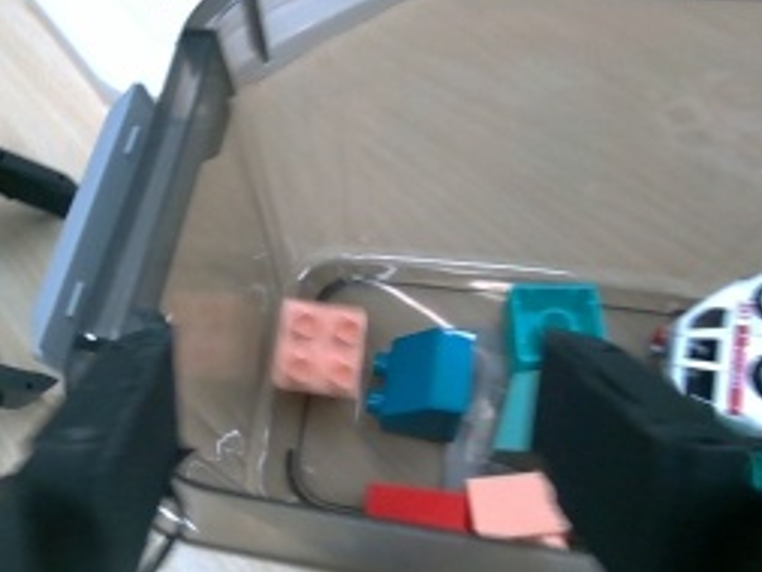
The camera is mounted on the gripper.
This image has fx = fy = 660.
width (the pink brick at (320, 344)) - 4 centimeters.
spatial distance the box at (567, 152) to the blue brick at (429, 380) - 10 centimeters.
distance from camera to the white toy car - 21 centimeters.
